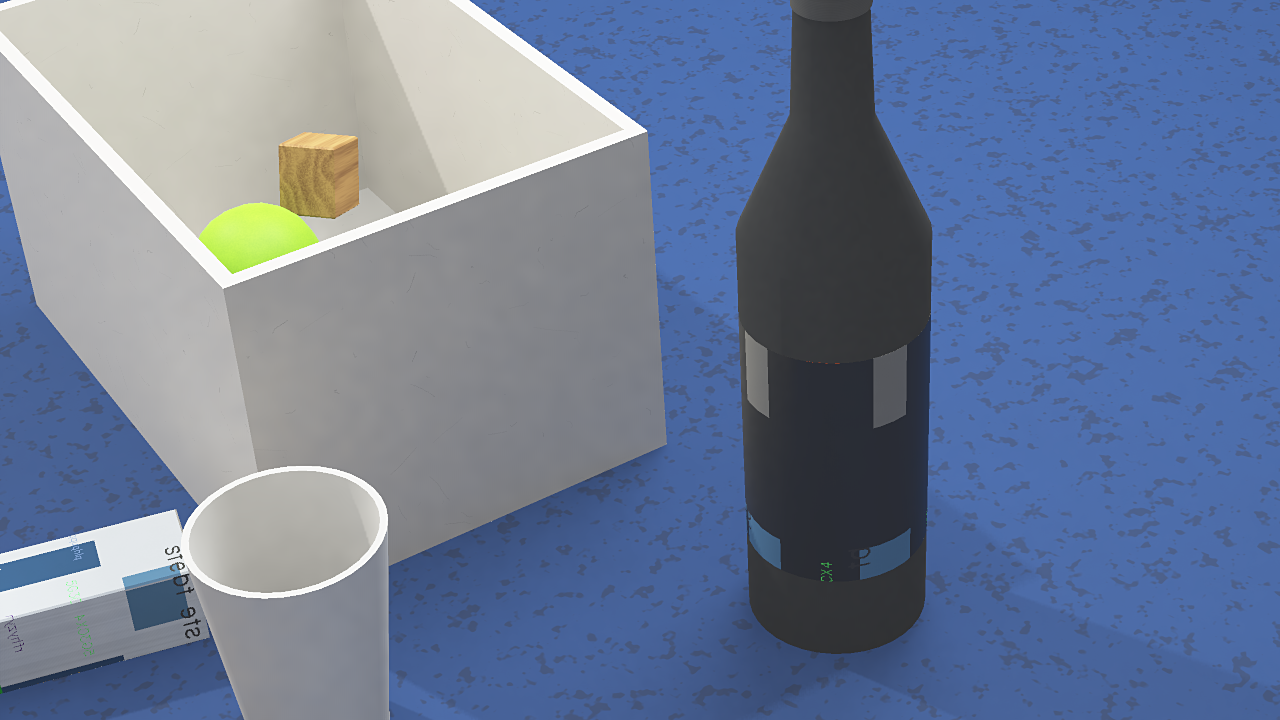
Prompt: Estimate depth: the block at (319, 174).
Response: In this image, the depth of the block at (319, 174) is roughly 113cm.

Prompt: What depth would a depth sensor at the camera report for the cup at (308, 628)?
Response: The cup at (308, 628) has a depth from the camera of 89cm.

Prompt: What's the z-distance of the spot at (736, 449) from the camera?
Response: The camera depth at the spot at (736, 449) is 111cm.

